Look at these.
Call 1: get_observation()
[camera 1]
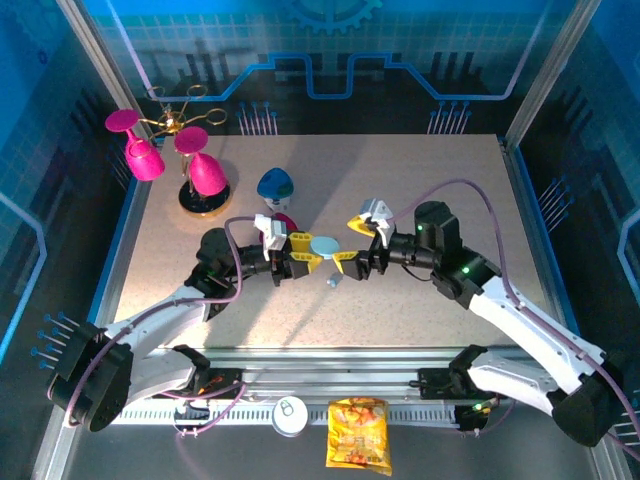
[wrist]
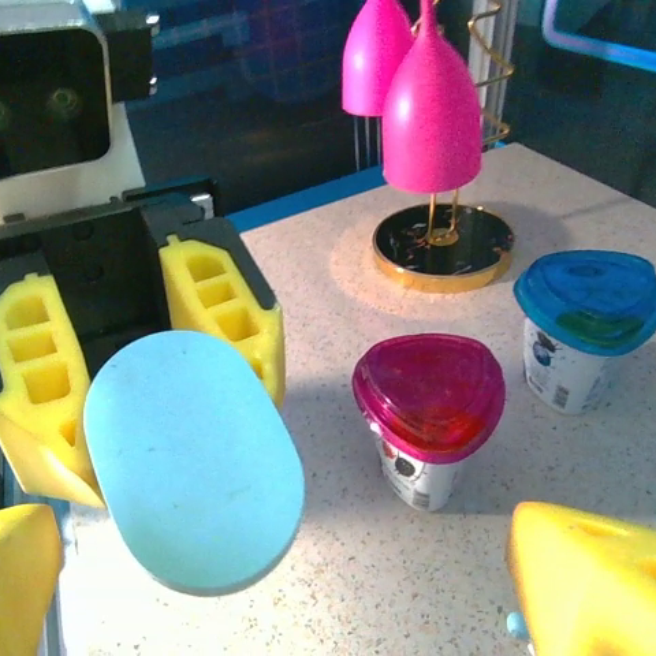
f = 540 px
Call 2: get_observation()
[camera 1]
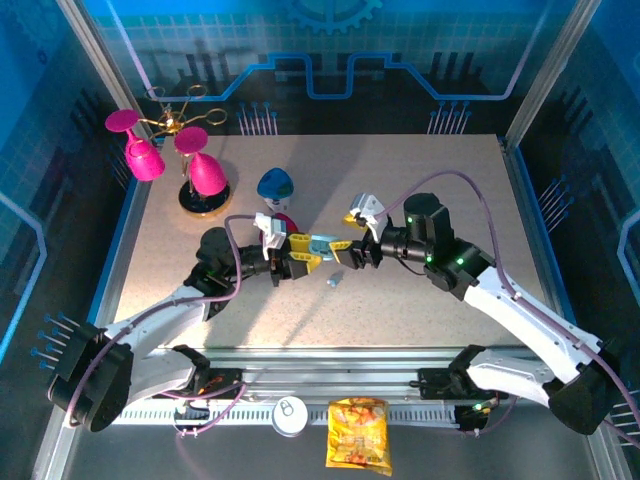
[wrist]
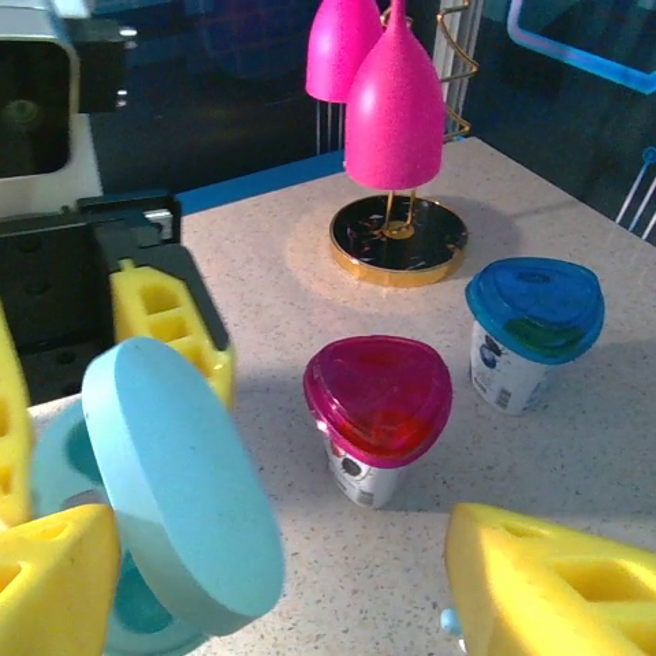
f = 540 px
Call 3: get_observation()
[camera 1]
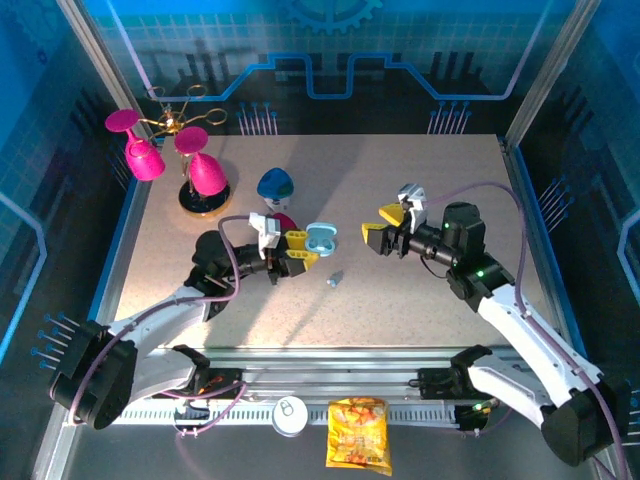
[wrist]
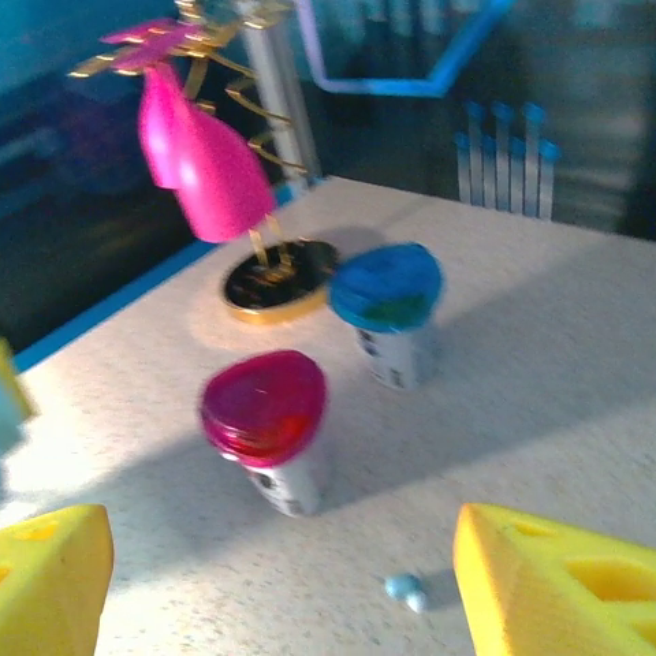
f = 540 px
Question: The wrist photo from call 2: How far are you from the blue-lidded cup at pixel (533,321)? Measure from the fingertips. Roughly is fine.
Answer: 35 centimeters from the fingertips.

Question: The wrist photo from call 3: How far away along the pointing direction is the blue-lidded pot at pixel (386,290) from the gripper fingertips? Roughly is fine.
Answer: Close to 35 centimeters.

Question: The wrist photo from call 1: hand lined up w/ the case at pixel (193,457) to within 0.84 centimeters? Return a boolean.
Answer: false

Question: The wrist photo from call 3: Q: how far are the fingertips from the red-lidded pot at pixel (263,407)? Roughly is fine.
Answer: The red-lidded pot at pixel (263,407) is 28 centimeters away.

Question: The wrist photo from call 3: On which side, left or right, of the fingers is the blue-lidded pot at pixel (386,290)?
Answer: From what I can see, right.

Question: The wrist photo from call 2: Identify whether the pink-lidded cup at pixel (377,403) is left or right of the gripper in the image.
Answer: Hmm, right.

